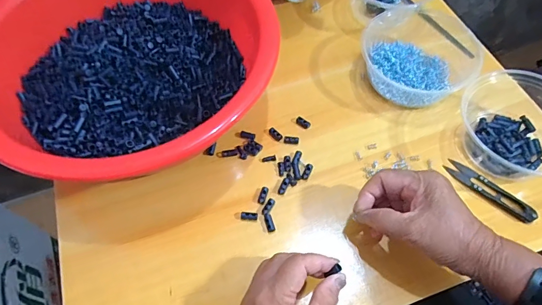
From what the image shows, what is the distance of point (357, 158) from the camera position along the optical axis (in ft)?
1.49

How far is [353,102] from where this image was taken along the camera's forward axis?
1.641 ft

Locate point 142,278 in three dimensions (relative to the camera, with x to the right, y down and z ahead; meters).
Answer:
(-0.130, 0.129, 0.385)

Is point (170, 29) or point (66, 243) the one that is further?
point (170, 29)

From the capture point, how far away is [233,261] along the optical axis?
1.298 ft

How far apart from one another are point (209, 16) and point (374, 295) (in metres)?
0.41

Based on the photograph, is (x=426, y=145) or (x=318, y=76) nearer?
(x=426, y=145)

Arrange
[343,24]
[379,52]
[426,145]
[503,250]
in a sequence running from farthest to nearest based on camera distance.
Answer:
[343,24], [379,52], [426,145], [503,250]

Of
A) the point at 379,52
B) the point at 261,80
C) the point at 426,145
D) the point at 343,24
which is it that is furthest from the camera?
the point at 343,24

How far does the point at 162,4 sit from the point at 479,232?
46.3 centimetres

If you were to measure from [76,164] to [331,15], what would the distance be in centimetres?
41.9

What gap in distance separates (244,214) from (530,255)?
10.36 inches

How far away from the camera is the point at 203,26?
0.51 metres

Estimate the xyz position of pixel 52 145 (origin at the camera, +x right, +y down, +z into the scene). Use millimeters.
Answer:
(-230, -7, 399)

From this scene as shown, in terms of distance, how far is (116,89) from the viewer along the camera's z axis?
1.407 ft

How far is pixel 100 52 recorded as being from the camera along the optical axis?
437 mm

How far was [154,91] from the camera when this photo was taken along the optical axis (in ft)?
1.45

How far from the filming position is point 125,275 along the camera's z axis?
1.266 feet

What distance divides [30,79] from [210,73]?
212 mm

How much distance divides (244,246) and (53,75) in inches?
11.55

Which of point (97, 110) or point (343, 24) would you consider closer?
point (97, 110)

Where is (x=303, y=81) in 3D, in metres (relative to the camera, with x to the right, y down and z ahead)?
(0.045, -0.097, 0.517)

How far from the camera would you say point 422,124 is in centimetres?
47.3
